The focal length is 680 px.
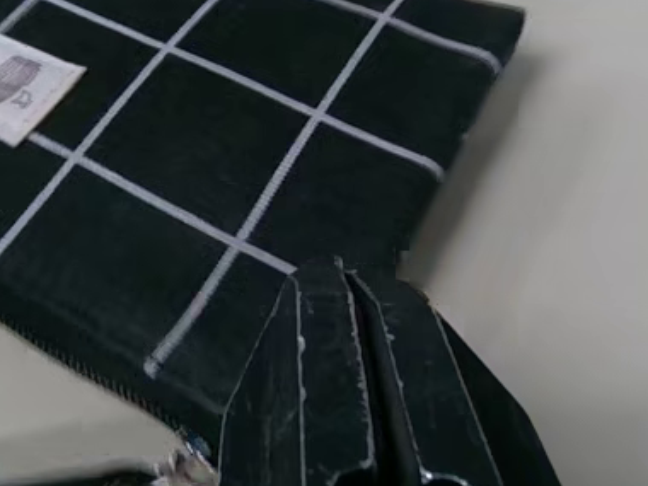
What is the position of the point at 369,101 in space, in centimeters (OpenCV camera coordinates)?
(1.0, -3.2, 15.3)

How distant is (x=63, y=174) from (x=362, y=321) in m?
0.091

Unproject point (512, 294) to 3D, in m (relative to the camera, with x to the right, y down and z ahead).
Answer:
(0.041, 0.011, 0.150)

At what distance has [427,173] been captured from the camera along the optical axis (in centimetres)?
14.4

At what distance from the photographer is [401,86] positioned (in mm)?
156

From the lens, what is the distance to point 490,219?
6.33 inches

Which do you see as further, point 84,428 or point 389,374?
point 84,428

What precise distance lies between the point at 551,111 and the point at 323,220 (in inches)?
3.04

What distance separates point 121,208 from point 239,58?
0.047 meters

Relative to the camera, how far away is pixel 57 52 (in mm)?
157

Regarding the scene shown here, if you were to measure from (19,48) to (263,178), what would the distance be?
72 mm

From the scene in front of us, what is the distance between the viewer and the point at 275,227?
0.135 meters

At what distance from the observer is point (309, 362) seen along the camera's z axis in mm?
69

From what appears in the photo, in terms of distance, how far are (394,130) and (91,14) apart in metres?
0.082

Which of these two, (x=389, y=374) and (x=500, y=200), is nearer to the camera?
(x=389, y=374)

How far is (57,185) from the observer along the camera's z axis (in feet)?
0.460

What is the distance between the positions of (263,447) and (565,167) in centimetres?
12.7

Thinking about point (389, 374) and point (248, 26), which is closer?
point (389, 374)

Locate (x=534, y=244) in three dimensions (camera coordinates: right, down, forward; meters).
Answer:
(0.048, 0.000, 0.156)

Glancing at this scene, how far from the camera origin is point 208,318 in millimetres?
125

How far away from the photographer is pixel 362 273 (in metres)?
0.089
